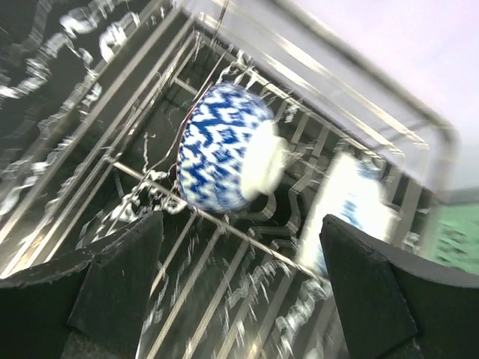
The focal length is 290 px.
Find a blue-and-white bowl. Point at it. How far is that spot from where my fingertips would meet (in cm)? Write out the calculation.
Where the fingertips would meet: at (238, 220), depth ≈ 14.9 cm
Blue-and-white bowl: at (232, 149), depth ≈ 21.9 cm
Forward = object depth - fingertip depth = 21.9 - 14.9 = 7.0 cm
Right of the fingertips ≈ -0.6 cm
Down from the fingertips ≈ -4.4 cm
Distance = √(forward² + right² + down²) = √(7.0² + (-0.6)² + (-4.4)²) = 8.3 cm
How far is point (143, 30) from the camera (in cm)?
34.1
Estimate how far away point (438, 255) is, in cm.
37.8
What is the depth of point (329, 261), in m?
0.135
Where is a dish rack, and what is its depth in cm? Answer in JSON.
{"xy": [93, 164], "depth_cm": 30.1}
